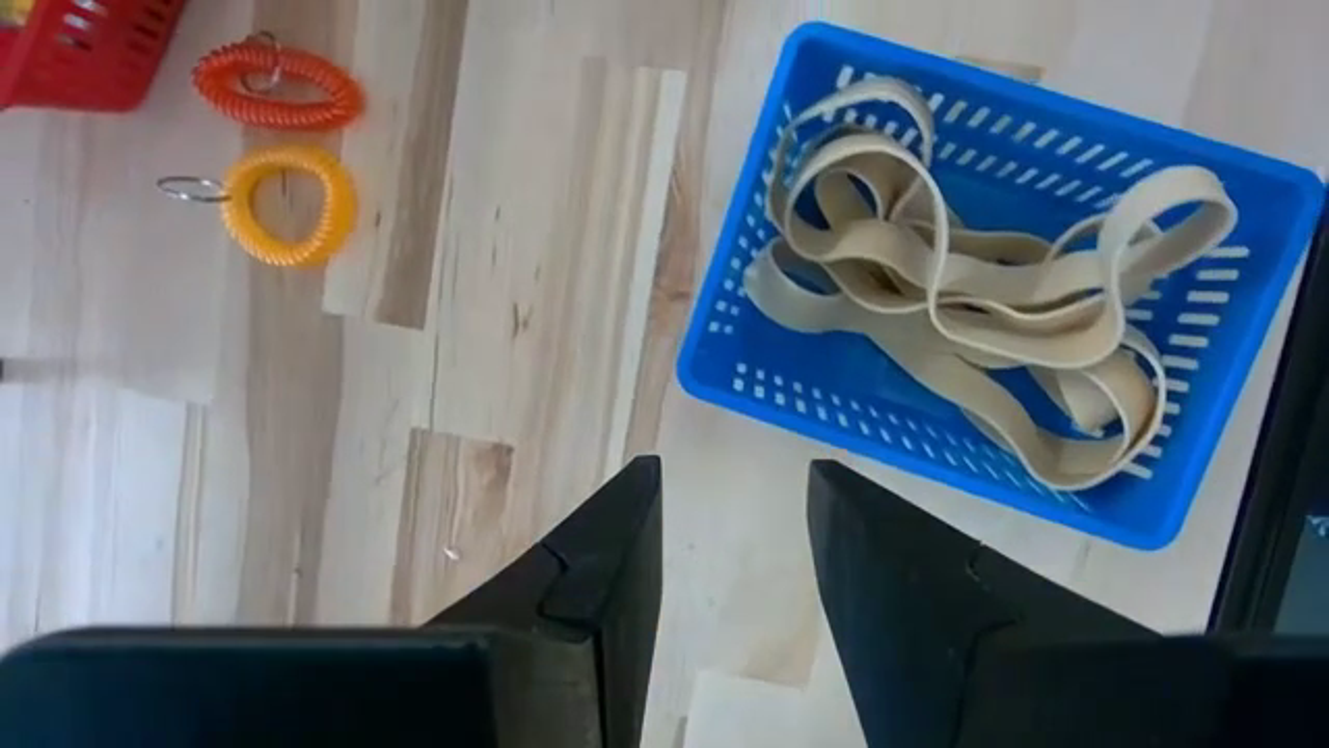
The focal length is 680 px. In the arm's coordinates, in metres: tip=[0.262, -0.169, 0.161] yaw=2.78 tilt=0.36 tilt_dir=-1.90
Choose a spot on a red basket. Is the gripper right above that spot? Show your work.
Red basket: at (79, 59)
Spot straight below the gripper: (702, 432)
Offset right in the picture ≈ -0.223 m
Offset up in the picture ≈ 0.136 m
Picture right, in the arm's axes = (cos(yaw), sin(yaw)) = (cos(2.78), sin(2.78)) = (-0.935, 0.354)
Picture up, in the arm's axes = (-sin(yaw), cos(yaw)) = (-0.354, -0.935)
Move = offset right × picture right + offset up × picture up = -0.223 × (-0.935, 0.354) + 0.136 × (-0.354, -0.935) = (0.160, -0.206) m
New position = tip + move = (0.262, -0.169) + (0.160, -0.206) = (0.422, -0.375) m
Distance to move = √(0.160² + (-0.206)²) = 0.261 m
Lined up (within 0.02 m)? 0.261 ≥ 0.02, so no
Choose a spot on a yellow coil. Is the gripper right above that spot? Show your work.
Yellow coil: at (312, 158)
Spot straight below the gripper: (702, 432)
Offset right in the picture ≈ -0.153 m
Offset up in the picture ≈ 0.108 m
Picture right, in the arm's axes = (cos(yaw), sin(yaw)) = (cos(2.78), sin(2.78)) = (-0.935, 0.354)
Picture up, in the arm's axes = (-sin(yaw), cos(yaw)) = (-0.354, -0.935)
Move = offset right × picture right + offset up × picture up = -0.153 × (-0.935, 0.354) + 0.108 × (-0.354, -0.935) = (0.105, -0.155) m
New position = tip + move = (0.262, -0.169) + (0.105, -0.155) = (0.367, -0.324) m
Distance to move = √(0.105² + (-0.155)²) = 0.187 m
Lined up (within 0.02 m)? 0.187 ≥ 0.02, so no
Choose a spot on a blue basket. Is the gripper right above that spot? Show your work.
Blue basket: at (1041, 154)
Spot straight below the gripper: (702, 432)
Offset right in the picture ≈ 0.106 m
Offset up in the picture ≈ 0.090 m
Picture right, in the arm's axes = (cos(yaw), sin(yaw)) = (cos(2.78), sin(2.78)) = (-0.935, 0.354)
Picture up, in the arm's axes = (-sin(yaw), cos(yaw)) = (-0.354, -0.935)
Move = offset right × picture right + offset up × picture up = 0.106 × (-0.935, 0.354) + 0.090 × (-0.354, -0.935) = (-0.131, -0.047) m
New position = tip + move = (0.262, -0.169) + (-0.131, -0.047) = (0.131, -0.216) m
Distance to move = √((-0.131)² + (-0.047)²) = 0.139 m
Lined up (within 0.02 m)? 0.139 ≥ 0.02, so no
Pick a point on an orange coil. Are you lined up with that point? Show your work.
Orange coil: at (246, 59)
Spot straight below the gripper: (702, 432)
Offset right in the picture ≈ -0.176 m
Offset up in the picture ≈ 0.145 m
Picture right, in the arm's axes = (cos(yaw), sin(yaw)) = (cos(2.78), sin(2.78)) = (-0.935, 0.354)
Picture up, in the arm's axes = (-sin(yaw), cos(yaw)) = (-0.354, -0.935)
Move = offset right × picture right + offset up × picture up = -0.176 × (-0.935, 0.354) + 0.145 × (-0.354, -0.935) = (0.113, -0.198) m
New position = tip + move = (0.262, -0.169) + (0.113, -0.198) = (0.375, -0.367) m
Distance to move = √(0.113² + (-0.198)²) = 0.228 m
Lined up (within 0.02 m)? 0.228 ≥ 0.02, so no
